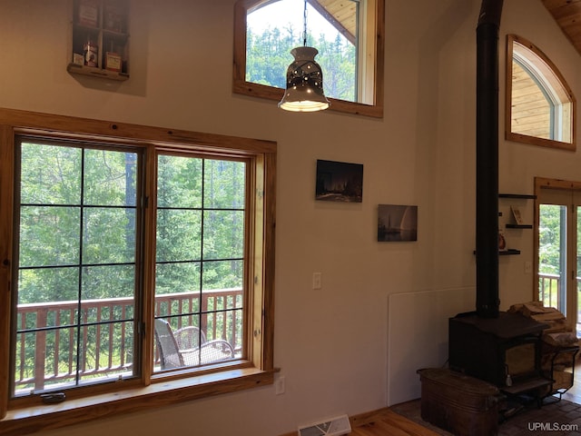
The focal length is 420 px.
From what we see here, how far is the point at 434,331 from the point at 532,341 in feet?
2.35

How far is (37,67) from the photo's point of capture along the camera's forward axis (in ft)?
7.00

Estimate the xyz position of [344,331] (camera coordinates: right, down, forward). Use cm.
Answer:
(40, 83, 311)

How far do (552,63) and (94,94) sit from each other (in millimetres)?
4539

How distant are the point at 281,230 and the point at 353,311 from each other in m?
0.87

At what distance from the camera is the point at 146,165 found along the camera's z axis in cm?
247

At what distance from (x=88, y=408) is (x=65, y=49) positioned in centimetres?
188

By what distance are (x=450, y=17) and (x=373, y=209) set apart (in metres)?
1.89

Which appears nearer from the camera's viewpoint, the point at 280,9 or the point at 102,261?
the point at 102,261

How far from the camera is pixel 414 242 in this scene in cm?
345

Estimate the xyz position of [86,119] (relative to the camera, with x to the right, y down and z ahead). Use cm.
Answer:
(-108, -52, 223)

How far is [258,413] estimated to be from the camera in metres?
2.75

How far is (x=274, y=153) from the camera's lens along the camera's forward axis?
9.18 feet

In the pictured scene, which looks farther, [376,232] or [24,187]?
[376,232]

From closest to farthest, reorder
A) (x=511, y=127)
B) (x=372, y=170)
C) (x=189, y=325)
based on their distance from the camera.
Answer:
(x=189, y=325), (x=372, y=170), (x=511, y=127)

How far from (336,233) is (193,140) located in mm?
1208

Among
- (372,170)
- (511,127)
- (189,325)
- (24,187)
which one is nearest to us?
(24,187)

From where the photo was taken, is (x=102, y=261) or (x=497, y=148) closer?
(x=102, y=261)

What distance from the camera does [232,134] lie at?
8.75 feet

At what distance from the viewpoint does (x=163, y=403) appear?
2432 millimetres

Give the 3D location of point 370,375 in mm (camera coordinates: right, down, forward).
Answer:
(615, 1205, 3232)

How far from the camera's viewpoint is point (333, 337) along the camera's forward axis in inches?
120

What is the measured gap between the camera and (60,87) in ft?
7.15
